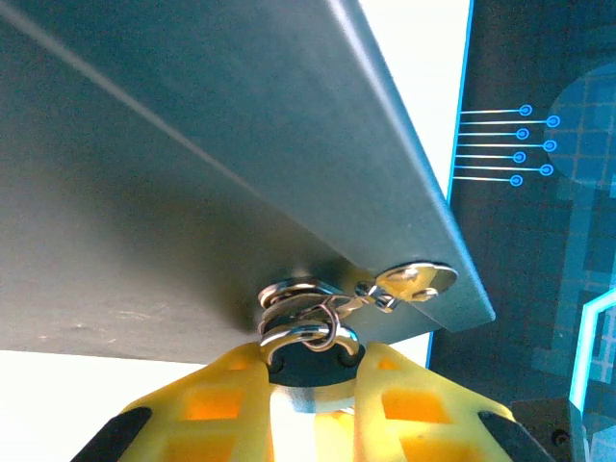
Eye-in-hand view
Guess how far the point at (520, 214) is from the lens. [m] 0.589 m.
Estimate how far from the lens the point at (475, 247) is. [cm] 62.5 cm or so.
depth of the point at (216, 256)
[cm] 6.4 cm from the camera.
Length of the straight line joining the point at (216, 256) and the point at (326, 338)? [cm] ~2.8 cm
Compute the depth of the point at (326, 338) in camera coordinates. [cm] Maybe 7.4 cm.
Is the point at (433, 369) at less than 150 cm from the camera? yes
